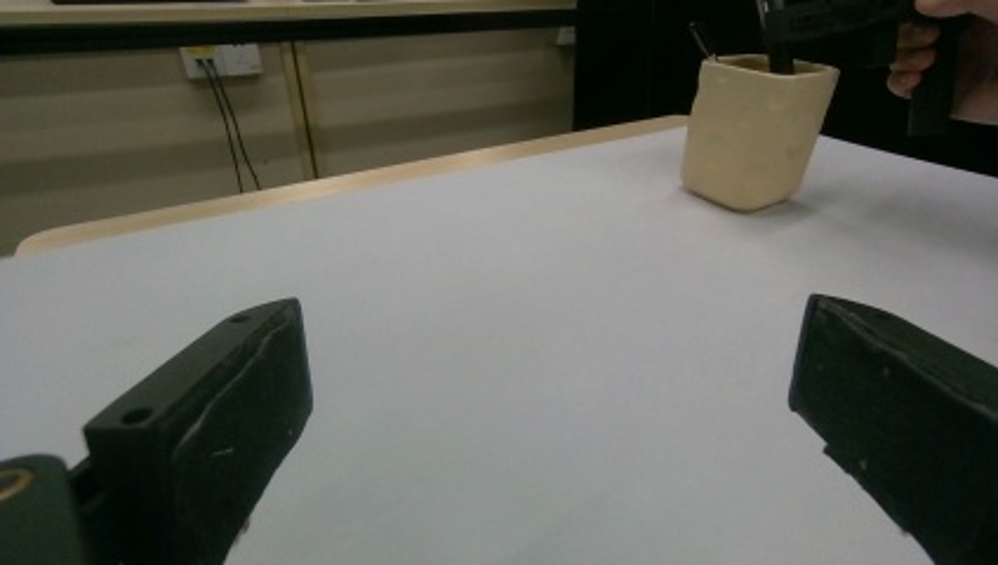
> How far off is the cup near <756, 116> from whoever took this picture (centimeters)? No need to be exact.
The distance from the camera to the cup near <756, 116> is 38 cm.
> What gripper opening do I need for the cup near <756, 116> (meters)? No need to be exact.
In reality, the cup near <756, 116> is 0.10 m wide.
